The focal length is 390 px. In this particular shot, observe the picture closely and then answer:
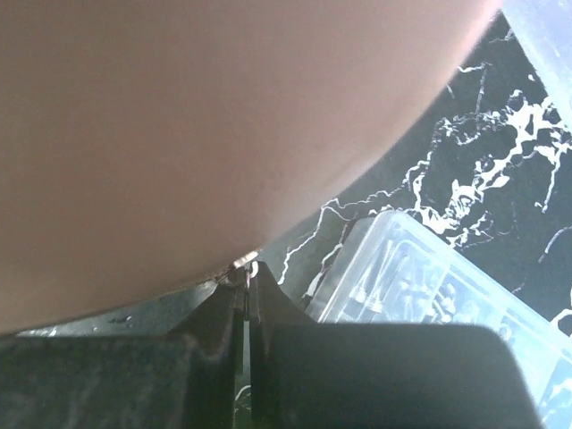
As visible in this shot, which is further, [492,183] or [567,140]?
[567,140]

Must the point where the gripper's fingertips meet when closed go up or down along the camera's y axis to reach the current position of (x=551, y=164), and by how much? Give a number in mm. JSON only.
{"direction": "up", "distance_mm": 60}

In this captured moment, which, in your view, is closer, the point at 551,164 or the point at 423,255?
the point at 423,255

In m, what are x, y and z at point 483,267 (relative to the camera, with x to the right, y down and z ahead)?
(0.145, 0.039, 0.297)

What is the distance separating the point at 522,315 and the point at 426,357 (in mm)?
259

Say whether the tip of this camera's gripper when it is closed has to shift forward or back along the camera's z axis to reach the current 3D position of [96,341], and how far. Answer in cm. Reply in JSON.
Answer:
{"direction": "back", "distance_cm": 11.6}

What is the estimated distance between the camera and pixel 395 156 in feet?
0.902

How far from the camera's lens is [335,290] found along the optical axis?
0.221 m

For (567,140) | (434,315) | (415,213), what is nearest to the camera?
(434,315)

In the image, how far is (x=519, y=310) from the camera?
0.248m

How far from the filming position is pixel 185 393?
3.5 centimetres

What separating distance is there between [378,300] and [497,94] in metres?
0.190

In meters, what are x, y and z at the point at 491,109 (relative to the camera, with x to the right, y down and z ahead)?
(0.155, -0.079, 0.306)

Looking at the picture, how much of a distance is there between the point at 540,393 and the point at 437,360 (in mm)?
283

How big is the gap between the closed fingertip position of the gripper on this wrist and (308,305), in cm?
10.9

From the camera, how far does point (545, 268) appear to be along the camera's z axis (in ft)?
1.040

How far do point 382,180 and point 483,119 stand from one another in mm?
101

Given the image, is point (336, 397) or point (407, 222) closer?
point (336, 397)

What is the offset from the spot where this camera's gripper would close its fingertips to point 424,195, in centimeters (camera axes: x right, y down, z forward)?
(11.2, -3.4, 13.3)

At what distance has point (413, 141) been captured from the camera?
281 millimetres

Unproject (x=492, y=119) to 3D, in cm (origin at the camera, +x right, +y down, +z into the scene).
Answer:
(15.6, -7.2, 30.6)

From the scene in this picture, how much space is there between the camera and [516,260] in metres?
0.307

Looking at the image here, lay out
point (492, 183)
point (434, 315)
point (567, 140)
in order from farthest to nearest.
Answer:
point (567, 140) → point (492, 183) → point (434, 315)

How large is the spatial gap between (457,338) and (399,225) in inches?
7.89

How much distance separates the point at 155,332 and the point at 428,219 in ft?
0.648

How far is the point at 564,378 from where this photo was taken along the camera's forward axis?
0.260m

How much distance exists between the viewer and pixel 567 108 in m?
0.328
